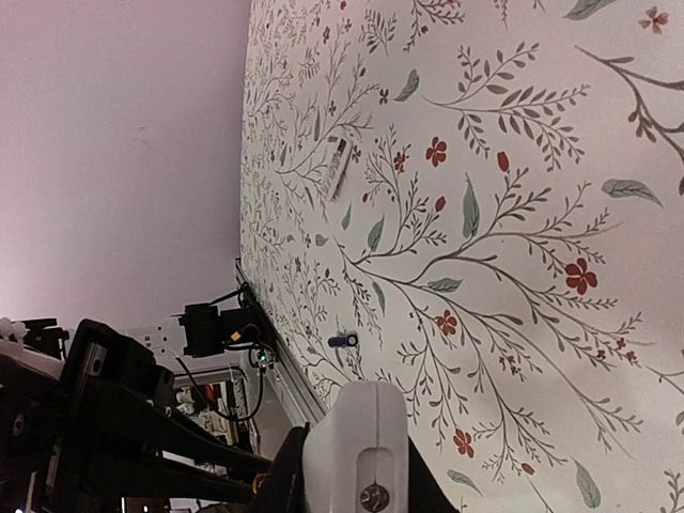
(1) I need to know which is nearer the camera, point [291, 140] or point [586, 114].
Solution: Point [586, 114]
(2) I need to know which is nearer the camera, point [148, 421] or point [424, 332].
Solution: Point [148, 421]
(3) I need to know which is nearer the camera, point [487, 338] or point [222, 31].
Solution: Point [487, 338]
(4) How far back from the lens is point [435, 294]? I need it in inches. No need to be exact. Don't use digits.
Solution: Eight inches
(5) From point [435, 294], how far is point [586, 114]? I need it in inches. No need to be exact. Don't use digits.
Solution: Five inches
